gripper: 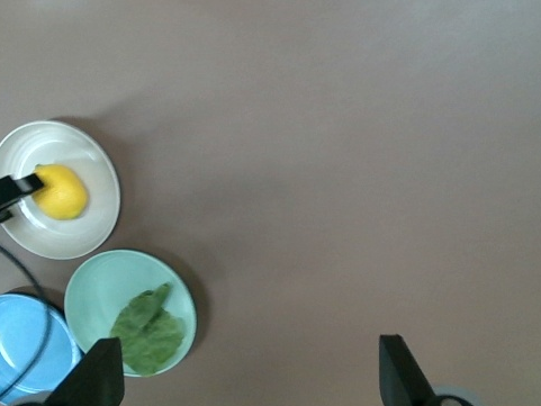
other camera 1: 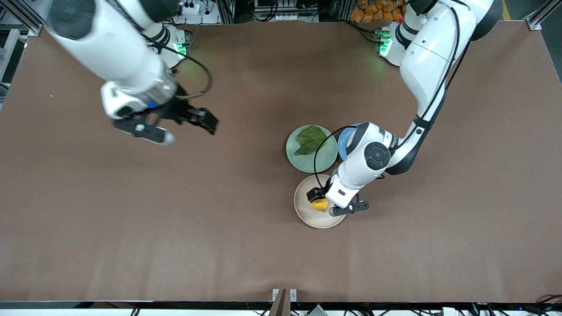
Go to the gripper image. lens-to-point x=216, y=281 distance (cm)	63.5
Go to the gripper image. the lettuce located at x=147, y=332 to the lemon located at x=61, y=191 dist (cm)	23.0
